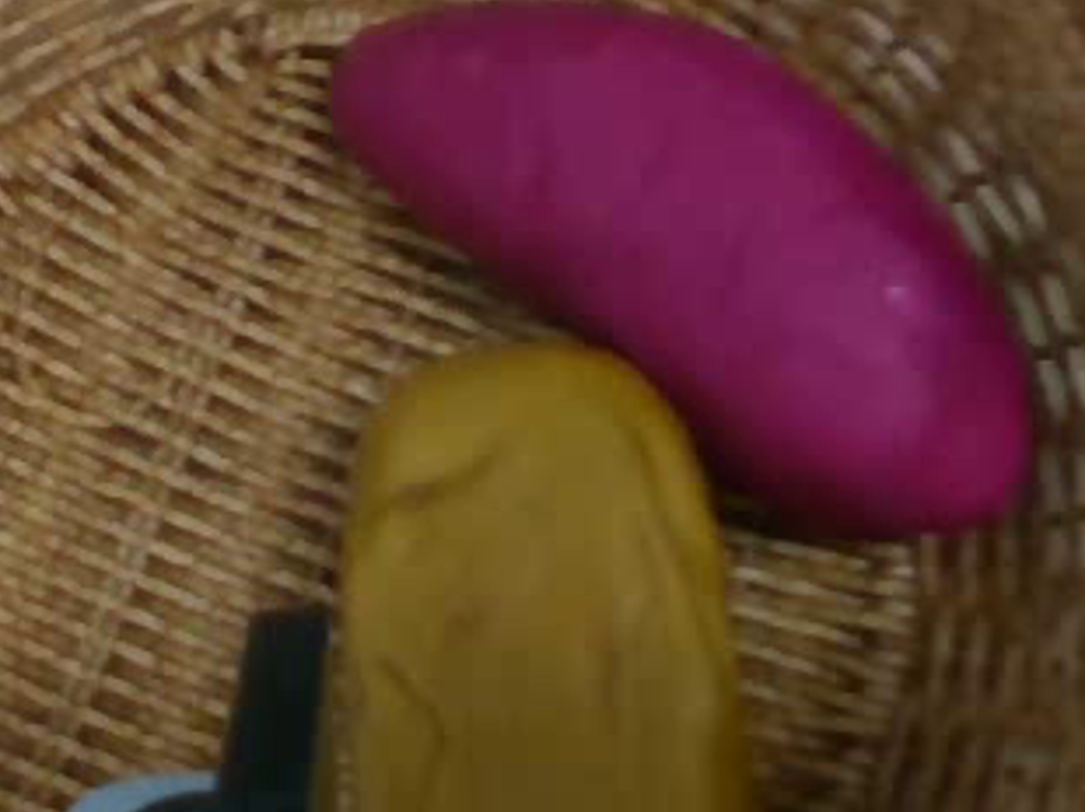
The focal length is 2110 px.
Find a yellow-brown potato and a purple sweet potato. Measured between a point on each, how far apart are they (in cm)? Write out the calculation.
Yellow-brown potato: at (533, 635), depth ≈ 24.4 cm
Purple sweet potato: at (691, 253), depth ≈ 26.3 cm
Offset in the image plane ≈ 5.0 cm
Depth offset = 26.3 − 24.4 = 1.9 cm
Distance = √(offset in the image plane² + depth offset²) = √(5.0² + 1.9²) = 5.3 cm
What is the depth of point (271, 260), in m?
0.327
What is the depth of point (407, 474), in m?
0.256
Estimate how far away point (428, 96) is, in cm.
28.9
